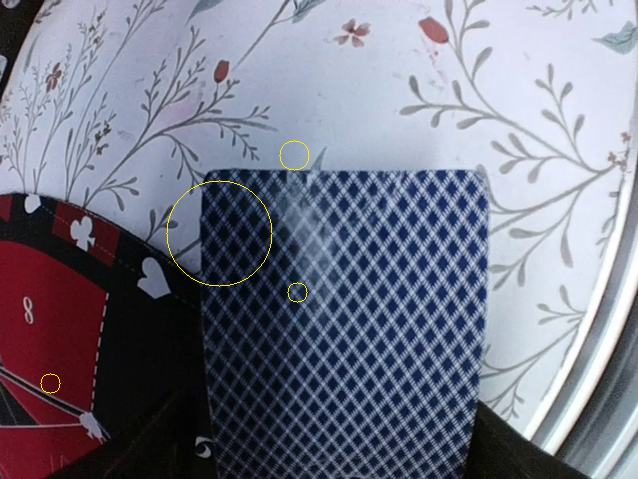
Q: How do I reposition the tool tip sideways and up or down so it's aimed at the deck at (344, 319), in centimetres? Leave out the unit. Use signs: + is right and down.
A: 0.5, -4.3
